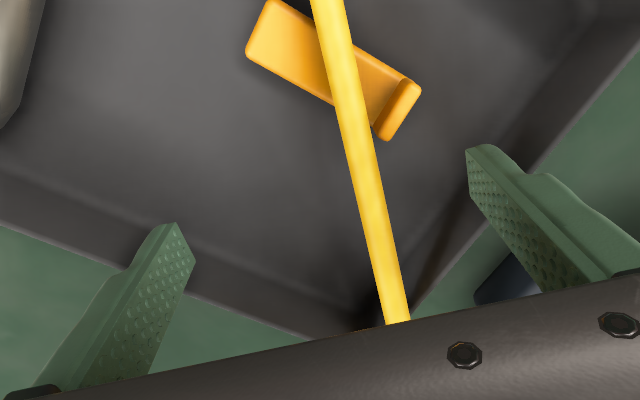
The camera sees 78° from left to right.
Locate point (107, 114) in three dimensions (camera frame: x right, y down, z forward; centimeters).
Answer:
(-8.2, -3.3, 15.3)

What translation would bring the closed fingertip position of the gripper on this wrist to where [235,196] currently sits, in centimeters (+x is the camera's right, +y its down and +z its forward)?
(-3.7, -0.5, 1.9)

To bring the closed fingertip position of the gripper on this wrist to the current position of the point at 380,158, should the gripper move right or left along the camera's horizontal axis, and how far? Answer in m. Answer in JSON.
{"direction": "right", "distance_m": 0.025}

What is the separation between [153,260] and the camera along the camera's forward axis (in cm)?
13.2

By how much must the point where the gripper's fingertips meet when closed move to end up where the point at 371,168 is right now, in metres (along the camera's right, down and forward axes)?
(0.017, -0.014, -0.015)

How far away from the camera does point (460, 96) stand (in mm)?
157

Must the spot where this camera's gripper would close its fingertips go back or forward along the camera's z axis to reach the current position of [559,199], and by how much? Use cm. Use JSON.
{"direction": "back", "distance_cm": 5.1}

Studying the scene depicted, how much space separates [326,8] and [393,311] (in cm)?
11.0

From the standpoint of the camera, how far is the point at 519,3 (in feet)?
0.469

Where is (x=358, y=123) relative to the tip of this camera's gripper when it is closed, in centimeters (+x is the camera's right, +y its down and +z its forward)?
(1.2, -2.9, -2.0)

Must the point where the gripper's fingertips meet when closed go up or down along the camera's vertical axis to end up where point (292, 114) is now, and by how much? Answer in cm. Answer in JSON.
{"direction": "up", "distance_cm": 3.7}

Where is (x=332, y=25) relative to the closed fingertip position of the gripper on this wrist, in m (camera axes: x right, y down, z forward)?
(0.003, -0.057, -0.030)

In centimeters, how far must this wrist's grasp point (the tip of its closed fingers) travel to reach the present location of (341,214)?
2.8

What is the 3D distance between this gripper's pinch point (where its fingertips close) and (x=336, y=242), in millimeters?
37

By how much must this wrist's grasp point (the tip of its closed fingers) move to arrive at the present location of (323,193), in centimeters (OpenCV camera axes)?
(0.1, -0.6, 2.1)

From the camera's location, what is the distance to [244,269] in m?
0.185

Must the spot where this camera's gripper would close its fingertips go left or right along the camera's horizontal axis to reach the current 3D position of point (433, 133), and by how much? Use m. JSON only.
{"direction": "right", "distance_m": 0.046}

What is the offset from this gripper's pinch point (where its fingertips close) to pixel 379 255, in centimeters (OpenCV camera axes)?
(2.1, 1.7, -0.6)
